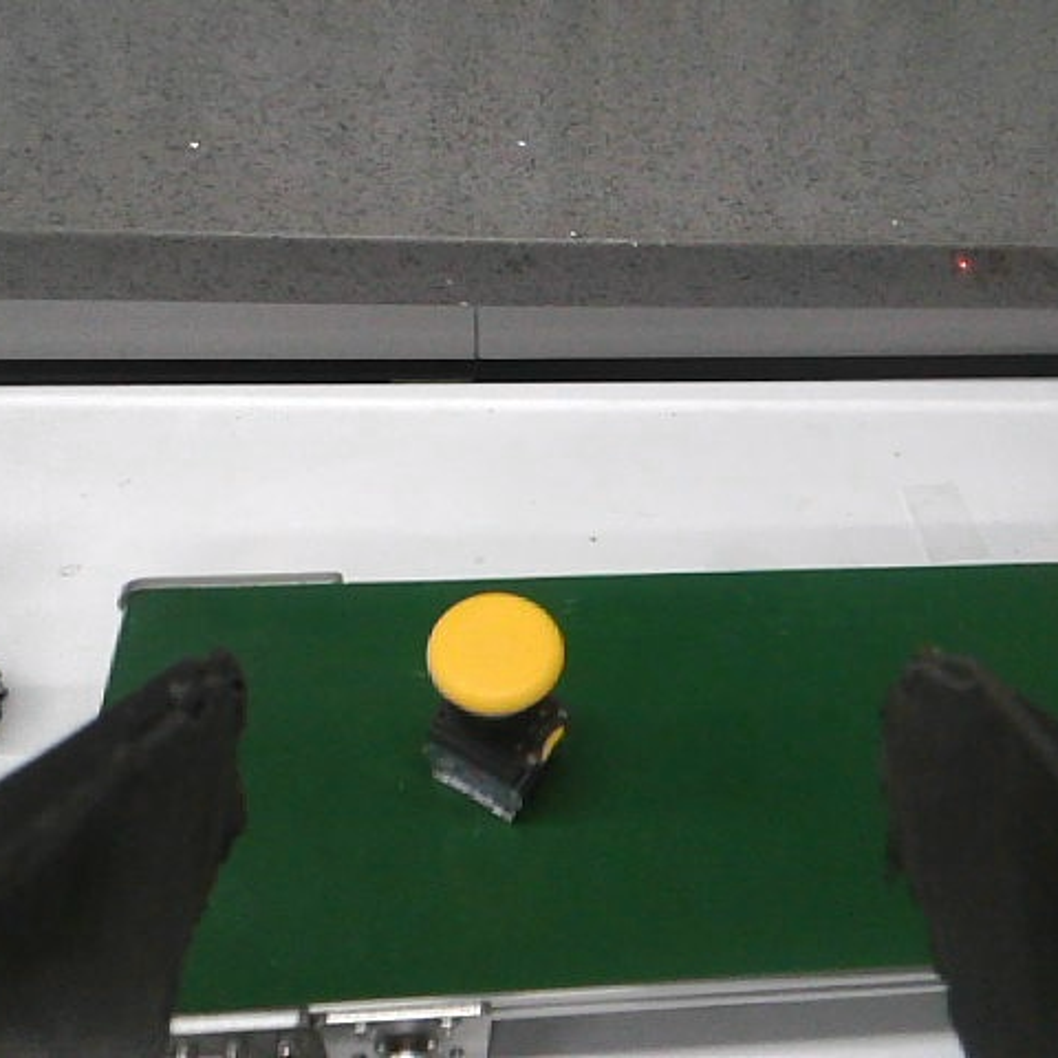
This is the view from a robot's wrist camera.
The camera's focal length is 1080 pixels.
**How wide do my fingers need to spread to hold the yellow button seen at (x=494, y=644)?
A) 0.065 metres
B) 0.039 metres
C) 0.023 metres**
B

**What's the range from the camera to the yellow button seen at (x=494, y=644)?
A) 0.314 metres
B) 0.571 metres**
A

